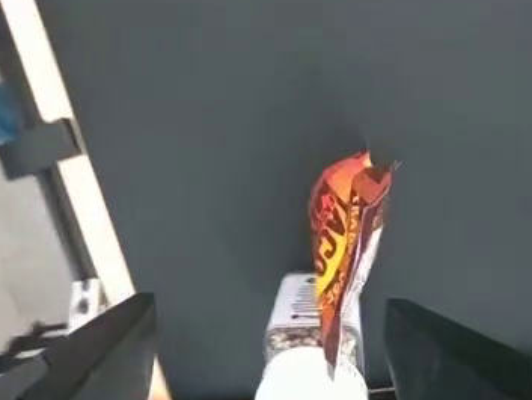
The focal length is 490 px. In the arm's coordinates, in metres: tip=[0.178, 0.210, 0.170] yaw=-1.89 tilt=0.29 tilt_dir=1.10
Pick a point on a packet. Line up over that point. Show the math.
Packet: pixel (347, 249)
Where the gripper would land: (326, 191)
Offset right in the picture: about 0.013 m
Offset up in the picture: about -0.014 m
Picture right, in the arm's axes = (cos(yaw), sin(yaw)) = (cos(-1.89), sin(-1.89)) = (-0.314, -0.949)
Picture up, in the arm's axes = (-sin(yaw), cos(yaw)) = (0.949, -0.314)
Move = offset right * picture right + offset up * picture up = 0.013 * (-0.314, -0.949) + (-0.014) * (0.949, -0.314) = (-0.017, -0.008) m
Goal = tip + move = (0.178, 0.210) + (-0.017, -0.008) = (0.161, 0.202) m
Distance to move = sqrt((-0.017)^2 + (-0.008)^2) = 0.019 m
Lined up before moving (within 0.02 m)? 0.019 < 0.02, so yes
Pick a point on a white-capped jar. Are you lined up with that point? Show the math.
White-capped jar: pixel (315, 394)
Where the gripper would land: (326, 191)
Offset right in the picture: about 0.006 m, after correcting for the viewing angle (in raw pixels, the point is left of the landing spot)
Offset up in the picture: about -0.069 m
Picture right, in the arm's axes = (cos(yaw), sin(yaw)) = (cos(-1.89), sin(-1.89)) = (-0.314, -0.949)
Picture up, in the arm's axes = (-sin(yaw), cos(yaw)) = (0.949, -0.314)
Move = offset right * picture right + offset up * picture up = 0.006 * (-0.314, -0.949) + (-0.069) * (0.949, -0.314) = (-0.067, 0.016) m
Goal = tip + move = (0.178, 0.210) + (-0.067, 0.016) = (0.111, 0.226) m
Distance to move = sqrt((-0.067)^2 + 0.016^2) = 0.069 m
Lined up (within 0.02 m)? 0.069 >= 0.02, so no
